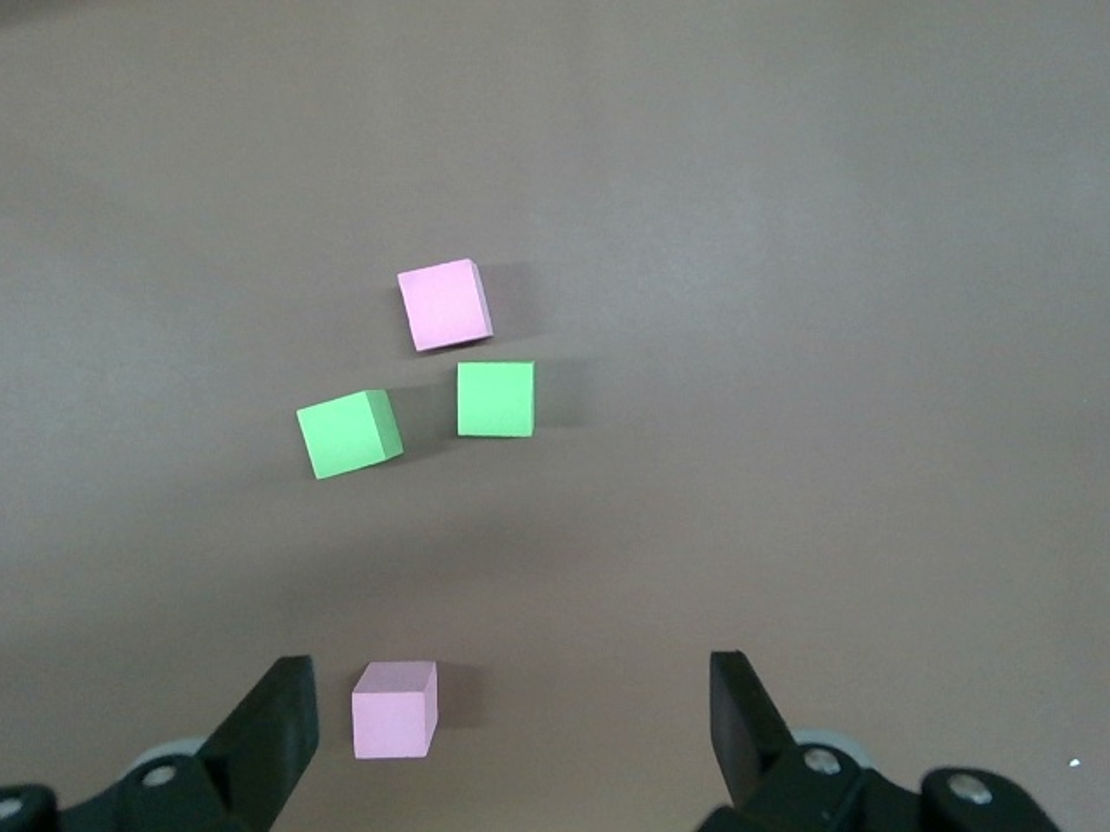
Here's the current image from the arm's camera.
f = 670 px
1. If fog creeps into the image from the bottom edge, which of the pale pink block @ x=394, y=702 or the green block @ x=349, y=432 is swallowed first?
The pale pink block
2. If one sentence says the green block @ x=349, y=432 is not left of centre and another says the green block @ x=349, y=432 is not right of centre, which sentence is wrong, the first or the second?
The first
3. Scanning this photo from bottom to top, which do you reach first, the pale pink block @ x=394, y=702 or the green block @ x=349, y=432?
The pale pink block
